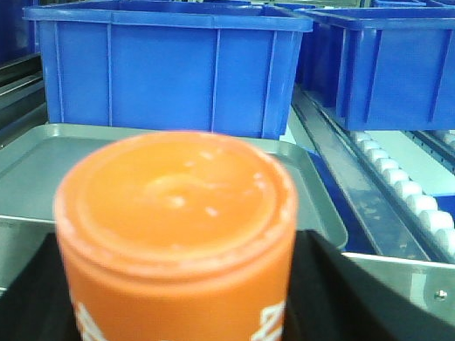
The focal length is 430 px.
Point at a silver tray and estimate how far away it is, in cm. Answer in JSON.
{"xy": [1, 174], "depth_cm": 46.8}
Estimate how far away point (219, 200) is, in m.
0.083
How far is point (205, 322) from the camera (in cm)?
7.2
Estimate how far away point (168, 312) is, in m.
0.071
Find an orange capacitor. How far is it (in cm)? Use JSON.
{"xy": [175, 227], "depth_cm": 7.6}
